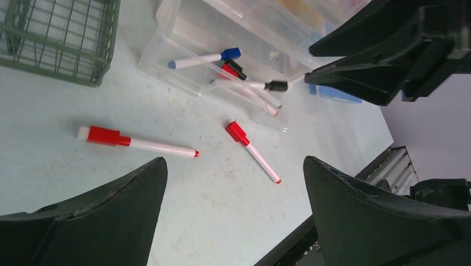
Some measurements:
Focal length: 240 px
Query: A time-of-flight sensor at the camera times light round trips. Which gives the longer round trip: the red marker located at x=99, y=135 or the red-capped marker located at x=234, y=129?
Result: The red-capped marker.
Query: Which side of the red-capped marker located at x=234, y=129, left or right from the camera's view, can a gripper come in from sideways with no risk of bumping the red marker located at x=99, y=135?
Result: Right.
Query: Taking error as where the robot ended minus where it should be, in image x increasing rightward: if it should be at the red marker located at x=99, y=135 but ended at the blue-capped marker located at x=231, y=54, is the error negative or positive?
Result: Positive.
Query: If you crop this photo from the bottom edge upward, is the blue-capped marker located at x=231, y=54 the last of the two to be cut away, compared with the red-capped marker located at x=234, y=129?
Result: Yes.
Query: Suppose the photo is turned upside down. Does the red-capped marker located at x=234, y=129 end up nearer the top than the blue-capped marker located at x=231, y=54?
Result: Yes.
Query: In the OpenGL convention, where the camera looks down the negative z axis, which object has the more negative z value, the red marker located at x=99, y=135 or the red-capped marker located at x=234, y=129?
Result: The red-capped marker.
